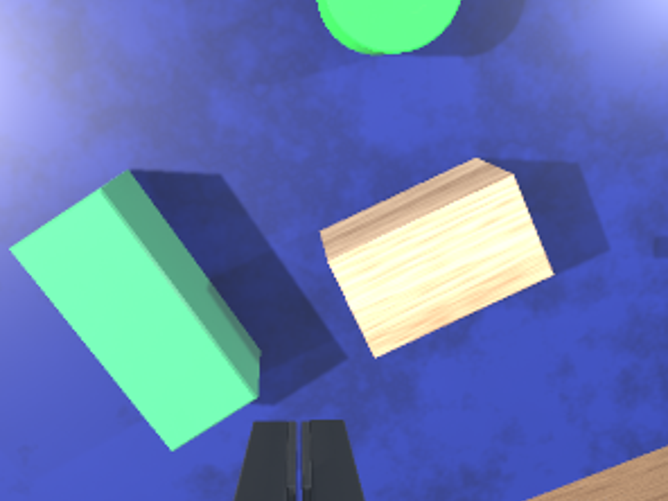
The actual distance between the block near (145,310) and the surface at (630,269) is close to 232 mm.
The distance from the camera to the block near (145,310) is 258 mm.
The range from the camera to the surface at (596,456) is 352 mm.
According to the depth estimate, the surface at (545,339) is 331 mm from the camera.
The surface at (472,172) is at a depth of 281 mm.
